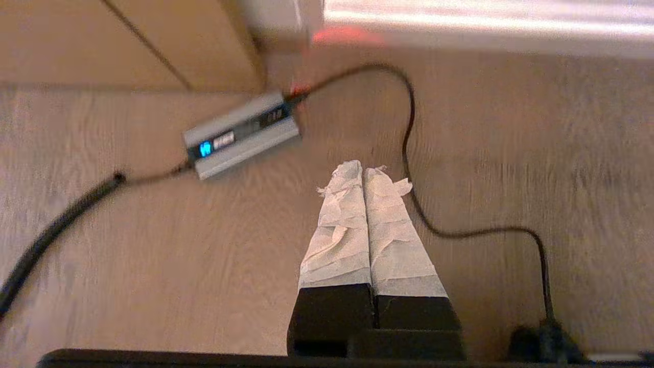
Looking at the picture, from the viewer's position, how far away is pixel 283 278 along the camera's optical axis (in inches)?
27.87

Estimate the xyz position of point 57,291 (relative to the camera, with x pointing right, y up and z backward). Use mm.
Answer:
(-578, -223, -717)

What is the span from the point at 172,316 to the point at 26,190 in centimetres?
44.1

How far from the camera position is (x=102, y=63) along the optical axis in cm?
64.4

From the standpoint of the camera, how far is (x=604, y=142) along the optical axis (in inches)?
28.68

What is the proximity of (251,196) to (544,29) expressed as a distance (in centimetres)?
71.8

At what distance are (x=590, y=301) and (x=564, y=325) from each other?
73 millimetres

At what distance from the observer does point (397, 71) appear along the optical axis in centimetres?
76.7

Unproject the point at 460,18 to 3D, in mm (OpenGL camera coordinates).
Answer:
(284, 358, -703)

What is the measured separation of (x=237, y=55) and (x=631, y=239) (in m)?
0.876

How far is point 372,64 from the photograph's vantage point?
771 millimetres

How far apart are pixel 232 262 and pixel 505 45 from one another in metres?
0.774

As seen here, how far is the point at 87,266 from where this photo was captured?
2.370 ft

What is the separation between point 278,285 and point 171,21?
52.0cm

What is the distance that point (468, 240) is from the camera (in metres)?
0.701

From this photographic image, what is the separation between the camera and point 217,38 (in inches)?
21.74

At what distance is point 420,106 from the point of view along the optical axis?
29.63 inches

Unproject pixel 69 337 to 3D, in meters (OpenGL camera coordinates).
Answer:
(-0.533, -0.311, -0.692)
